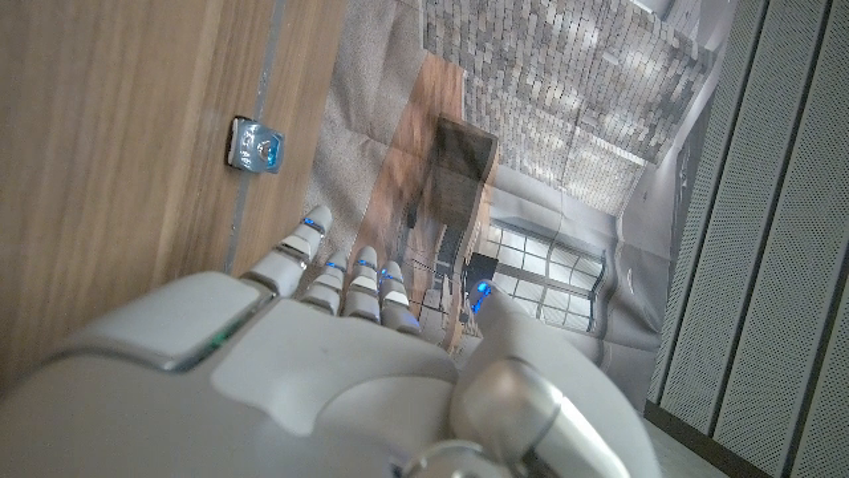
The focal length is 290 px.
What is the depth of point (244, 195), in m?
0.23
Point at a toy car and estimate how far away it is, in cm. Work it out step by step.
Pixel: (259, 144)
Edge pixels: (251, 171), (260, 124)
Apparent size = sqrt((260 - 251)**2 + (171 - 124)**2) = 48 px
True size ~ 3.0 cm
Depth = focal length * true size / apparent size = 290 * 3.0 / 48 = 18.1 cm
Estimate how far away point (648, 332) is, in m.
0.68
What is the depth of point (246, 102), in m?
0.20
